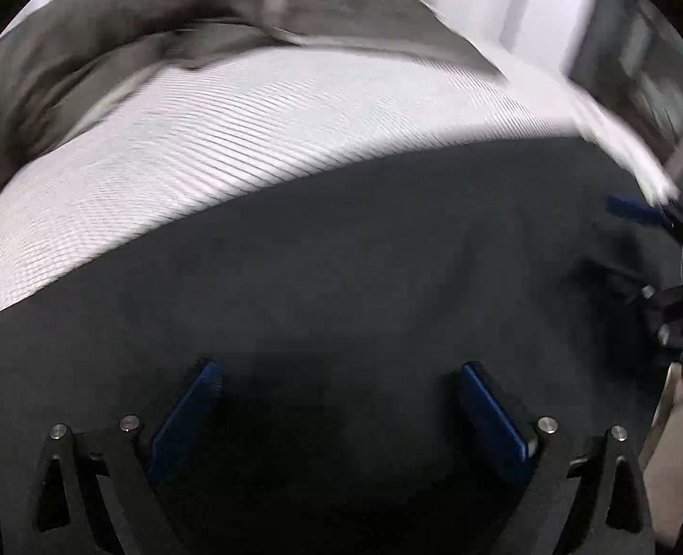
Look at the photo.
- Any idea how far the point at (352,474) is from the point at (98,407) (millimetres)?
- about 144 mm
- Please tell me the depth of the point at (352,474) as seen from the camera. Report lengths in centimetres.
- about 11 cm
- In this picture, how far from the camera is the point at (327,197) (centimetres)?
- about 19 cm
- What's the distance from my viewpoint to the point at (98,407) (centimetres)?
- about 11 cm
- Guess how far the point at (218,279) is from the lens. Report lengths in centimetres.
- about 16 cm
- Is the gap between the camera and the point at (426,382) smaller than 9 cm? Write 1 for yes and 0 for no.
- 0
